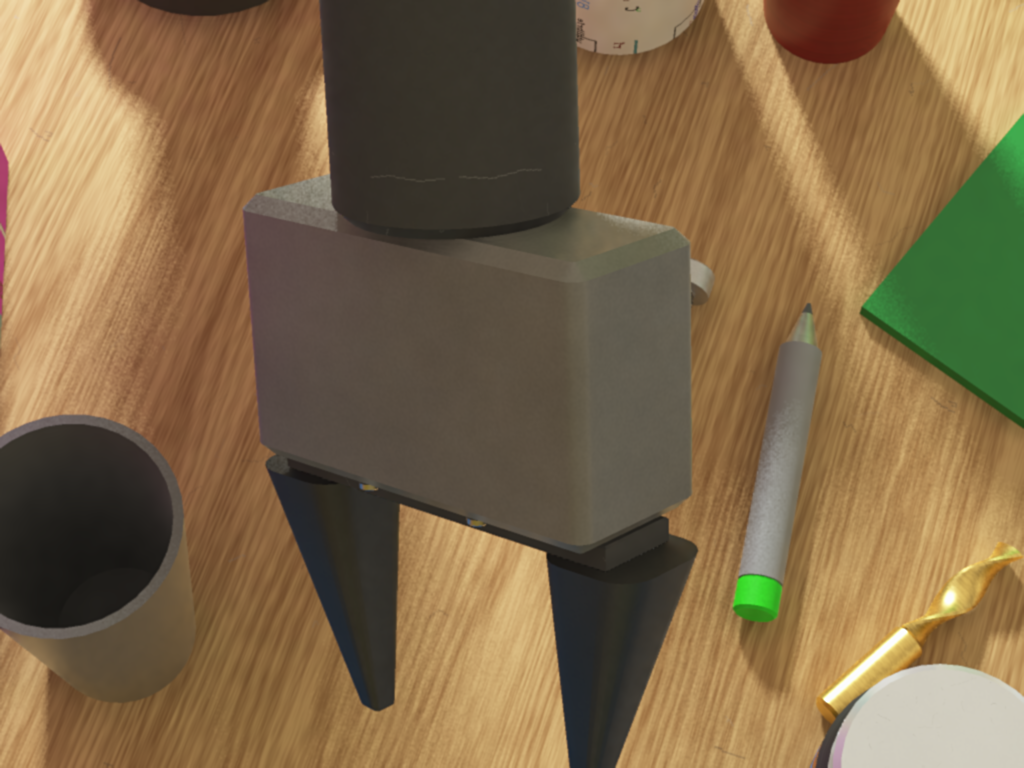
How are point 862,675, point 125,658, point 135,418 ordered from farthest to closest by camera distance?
1. point 135,418
2. point 862,675
3. point 125,658

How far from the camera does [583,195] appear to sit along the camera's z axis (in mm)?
783

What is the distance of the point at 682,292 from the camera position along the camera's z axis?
0.46 meters

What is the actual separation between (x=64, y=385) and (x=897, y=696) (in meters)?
0.32

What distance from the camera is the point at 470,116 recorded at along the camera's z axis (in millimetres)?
446

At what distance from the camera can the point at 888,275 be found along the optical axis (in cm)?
76.3

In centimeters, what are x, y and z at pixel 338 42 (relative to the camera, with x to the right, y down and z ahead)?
(-3.6, -7.1, 45.3)

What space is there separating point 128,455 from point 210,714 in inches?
4.20

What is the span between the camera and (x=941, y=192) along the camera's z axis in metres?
0.78

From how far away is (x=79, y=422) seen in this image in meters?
0.64

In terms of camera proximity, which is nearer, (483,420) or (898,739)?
(483,420)

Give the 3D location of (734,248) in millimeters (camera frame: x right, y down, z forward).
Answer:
(79, -48, 774)

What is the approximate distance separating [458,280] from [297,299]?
0.05 meters

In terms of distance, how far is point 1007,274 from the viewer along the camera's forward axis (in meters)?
0.76

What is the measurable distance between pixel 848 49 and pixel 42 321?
0.30 meters

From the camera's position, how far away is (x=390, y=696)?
21.41 inches

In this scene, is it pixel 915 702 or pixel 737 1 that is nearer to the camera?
pixel 915 702
